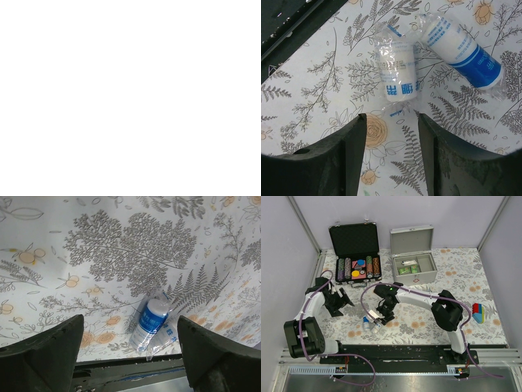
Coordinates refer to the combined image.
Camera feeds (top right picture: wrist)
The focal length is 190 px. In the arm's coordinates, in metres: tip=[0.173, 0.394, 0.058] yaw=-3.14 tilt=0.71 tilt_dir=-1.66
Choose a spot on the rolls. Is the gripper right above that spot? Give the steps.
Rolls: pixel (398, 74)
Going straight down, the gripper lands at: (389, 104)
Offset right in the image: about 0.008 m
Offset up in the image: about 0.033 m
Image right, in the arm's axes = (cos(yaw), sin(yaw)) = (cos(-3.14), sin(-3.14)) = (-1.000, -0.002)
Image up, in the arm's axes = (-sin(yaw), cos(yaw)) = (0.002, -1.000)
Move = offset right * image right + offset up * image up = 0.008 * (-1.000, -0.002) + 0.033 * (0.002, -1.000) = (-0.008, -0.033) m
New position = tip + move = (0.173, 0.394) + (-0.008, -0.033) = (0.165, 0.361) m
Length of the move = sqrt((-0.008)^2 + (-0.033)^2) = 0.034 m
Lined up (within 0.02 m)? 0.034 >= 0.02, so no
